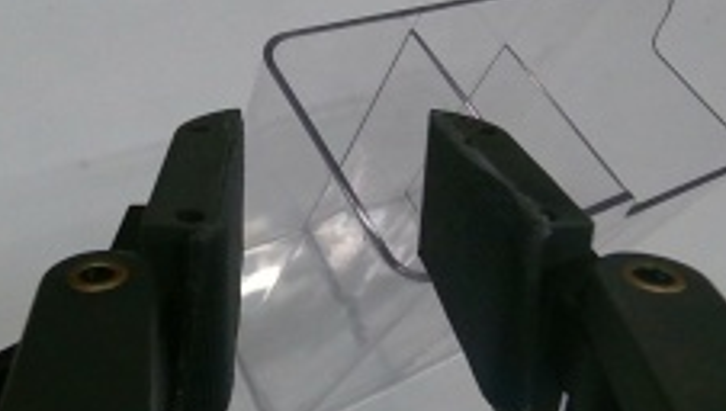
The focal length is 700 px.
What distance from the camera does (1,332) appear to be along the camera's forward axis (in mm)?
190

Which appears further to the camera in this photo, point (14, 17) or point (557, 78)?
point (14, 17)

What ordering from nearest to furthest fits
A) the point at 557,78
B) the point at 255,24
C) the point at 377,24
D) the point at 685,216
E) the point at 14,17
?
the point at 377,24 < the point at 557,78 < the point at 14,17 < the point at 255,24 < the point at 685,216

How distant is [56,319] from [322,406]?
141 millimetres

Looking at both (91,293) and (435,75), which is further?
(435,75)

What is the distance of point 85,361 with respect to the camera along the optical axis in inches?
2.43

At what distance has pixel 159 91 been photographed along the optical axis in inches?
9.89

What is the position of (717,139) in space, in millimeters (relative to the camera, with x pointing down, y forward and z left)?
(-18, 201, -96)

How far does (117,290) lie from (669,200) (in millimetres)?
145

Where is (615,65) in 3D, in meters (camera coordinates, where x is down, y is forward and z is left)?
(-0.042, 0.215, -0.074)

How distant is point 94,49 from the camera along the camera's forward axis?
251mm

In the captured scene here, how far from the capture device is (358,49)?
16.3cm

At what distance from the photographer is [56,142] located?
226mm

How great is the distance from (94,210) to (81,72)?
0.059m

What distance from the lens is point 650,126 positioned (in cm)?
21.0

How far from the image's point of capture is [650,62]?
209mm

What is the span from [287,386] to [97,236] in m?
0.078
